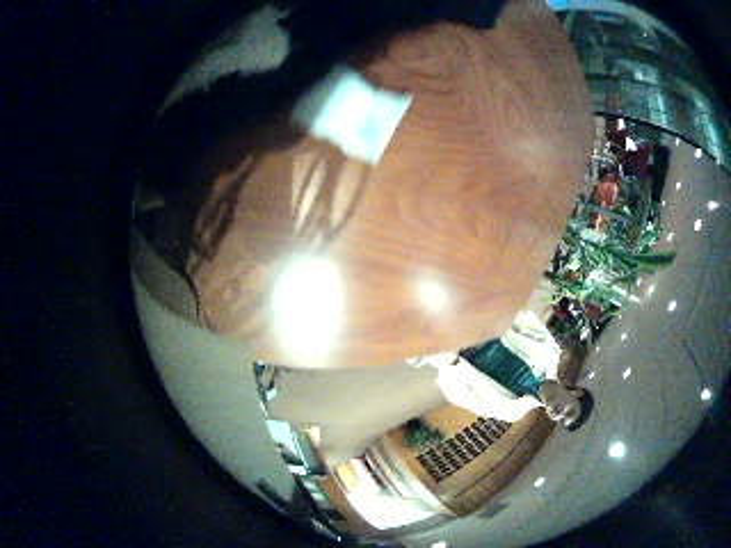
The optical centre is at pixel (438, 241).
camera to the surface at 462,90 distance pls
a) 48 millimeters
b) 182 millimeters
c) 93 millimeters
c
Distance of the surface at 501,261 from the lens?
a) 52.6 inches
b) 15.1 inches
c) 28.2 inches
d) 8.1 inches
d
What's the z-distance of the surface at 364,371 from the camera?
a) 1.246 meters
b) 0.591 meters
a
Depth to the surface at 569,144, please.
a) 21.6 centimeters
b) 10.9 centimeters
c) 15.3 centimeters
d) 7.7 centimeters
a
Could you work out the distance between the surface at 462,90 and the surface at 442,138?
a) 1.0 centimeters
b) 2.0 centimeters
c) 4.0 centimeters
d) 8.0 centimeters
c
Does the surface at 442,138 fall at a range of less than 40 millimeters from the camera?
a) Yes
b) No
b
